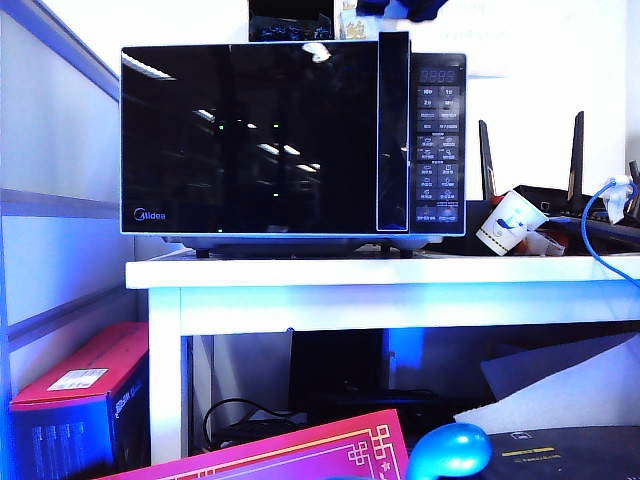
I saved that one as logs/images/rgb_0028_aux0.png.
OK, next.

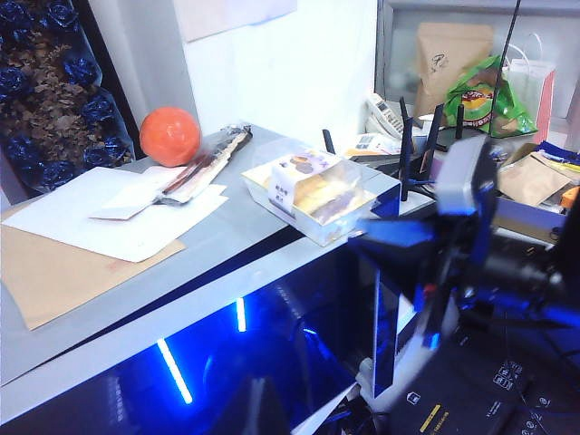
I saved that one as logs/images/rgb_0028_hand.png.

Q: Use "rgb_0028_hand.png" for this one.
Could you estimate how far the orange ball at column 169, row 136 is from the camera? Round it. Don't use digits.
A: Fifty-two centimetres.
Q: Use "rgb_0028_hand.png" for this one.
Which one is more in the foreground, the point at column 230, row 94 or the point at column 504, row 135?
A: The point at column 230, row 94.
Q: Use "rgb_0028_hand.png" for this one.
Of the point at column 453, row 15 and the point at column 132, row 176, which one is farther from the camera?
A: The point at column 453, row 15.
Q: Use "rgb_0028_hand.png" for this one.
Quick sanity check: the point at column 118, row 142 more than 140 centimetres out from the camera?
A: No.
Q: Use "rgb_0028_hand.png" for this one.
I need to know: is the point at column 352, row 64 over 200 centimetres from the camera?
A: No.
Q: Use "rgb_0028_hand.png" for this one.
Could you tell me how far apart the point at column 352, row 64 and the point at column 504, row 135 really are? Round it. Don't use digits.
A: Forty-two centimetres.
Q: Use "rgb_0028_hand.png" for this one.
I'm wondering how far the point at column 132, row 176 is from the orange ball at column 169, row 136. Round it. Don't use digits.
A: Eight centimetres.
